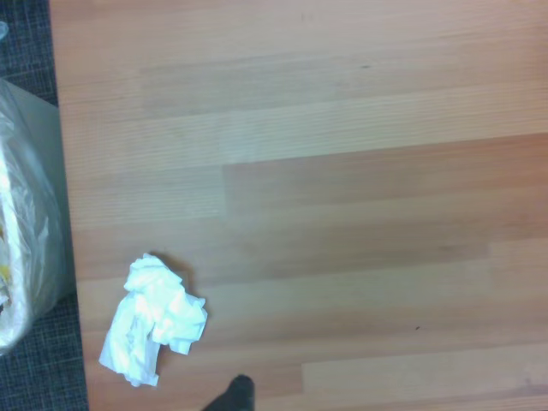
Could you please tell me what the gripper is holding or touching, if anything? The gripper does not appear to be holding or touching anything.
What is the depth value of the tissue seen at (152,319)? [m] Reply in plain English. I'd estimate 0.427 metres.
Determine whether the surface at (364,306) is located at a distance greater than 0.83 metres from the camera. (Y/N) N
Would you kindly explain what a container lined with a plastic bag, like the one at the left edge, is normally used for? It is normally used for collecting rubbish.
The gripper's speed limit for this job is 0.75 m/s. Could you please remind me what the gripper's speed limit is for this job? 0.75 m/s
How much distance lies between the surface at (364,306) and the tissue seen at (152,319), point to point? [m] Reply in plain English. Straight line: 0.178 metres.
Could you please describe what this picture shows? A crumpled white tissue lies on a light wooden surface, with a bag-lined white bin at the left edge and a dark gripper tip at the bottom.
